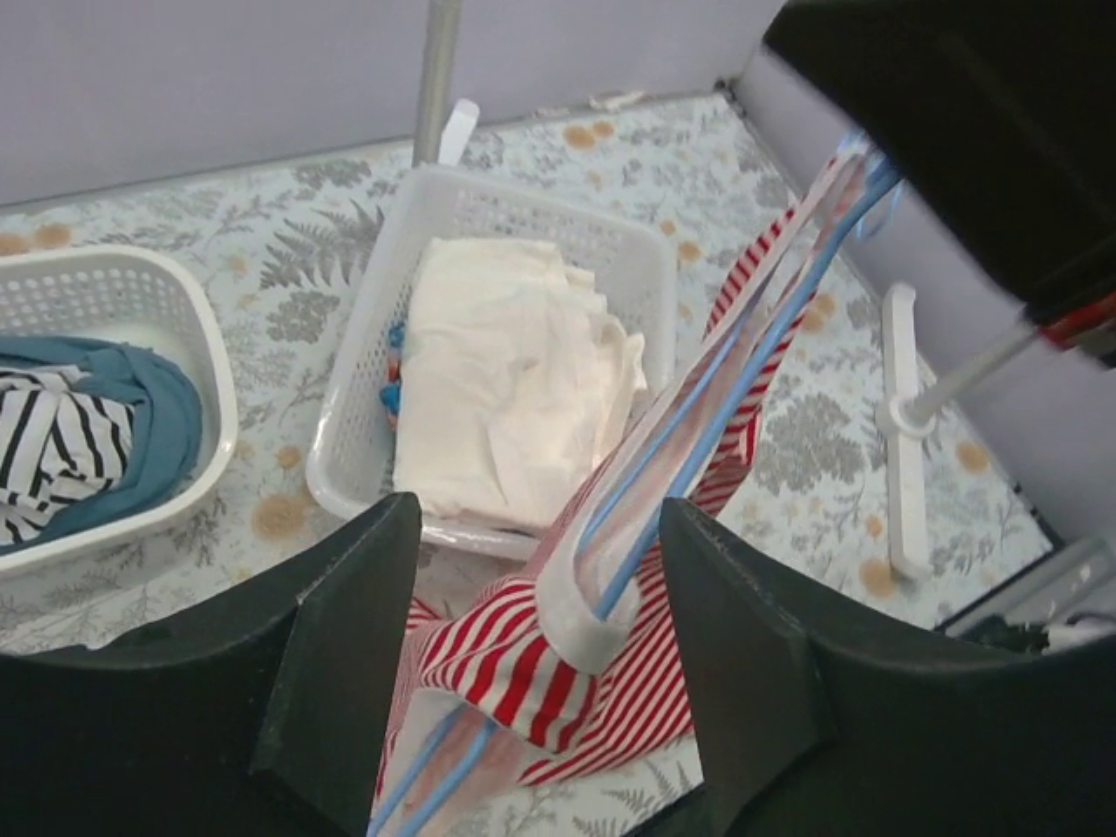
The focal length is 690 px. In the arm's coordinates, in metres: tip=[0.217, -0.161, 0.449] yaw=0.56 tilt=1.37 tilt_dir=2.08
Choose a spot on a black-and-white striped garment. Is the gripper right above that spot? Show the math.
Black-and-white striped garment: pixel (63, 436)
Spot straight below the gripper: (397, 704)
Gap right in the picture ≈ -0.244 m
Gap up in the picture ≈ 0.149 m
Picture right, in the arm's axes = (cos(yaw), sin(yaw)) = (cos(0.56), sin(0.56)) = (0.847, 0.531)
Picture up, in the arm's axes = (-sin(yaw), cos(yaw)) = (-0.531, 0.847)
Move = gap right × picture right + gap up × picture up = -0.244 × (0.847, 0.531) + 0.149 × (-0.531, 0.847) = (-0.286, -0.003) m
Goal = tip + move = (0.217, -0.161) + (-0.286, -0.003) = (-0.069, -0.164) m
Distance to move = √((-0.286)² + (-0.003)²) = 0.286 m
Lined up (within 0.02 m)? 0.286 ≥ 0.02, so no
